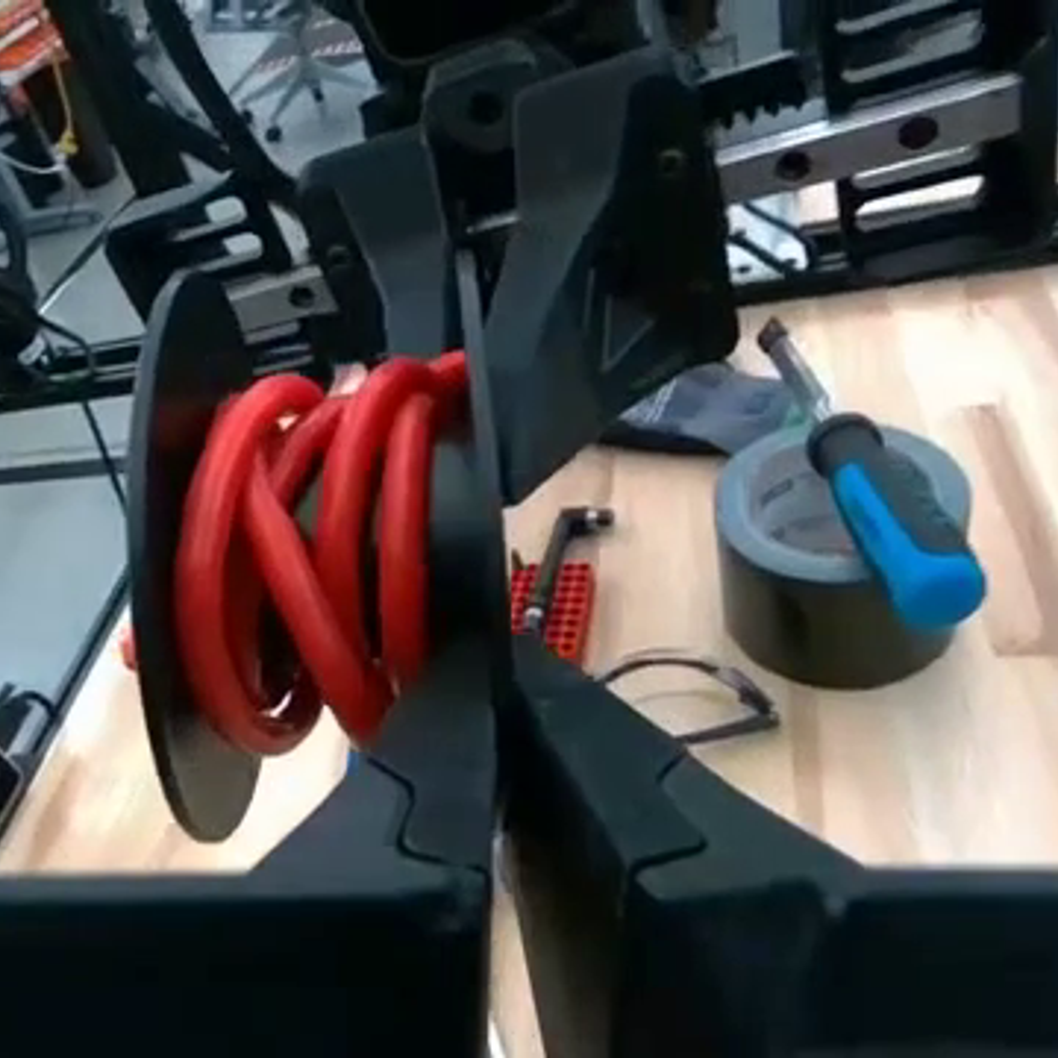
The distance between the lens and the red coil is 11.8 centimetres.
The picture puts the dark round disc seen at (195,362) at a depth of 13.0 centimetres.
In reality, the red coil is 3.0 centimetres wide.
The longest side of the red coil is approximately 4.6 centimetres.
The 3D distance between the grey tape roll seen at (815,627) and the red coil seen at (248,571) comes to 35.8 centimetres.
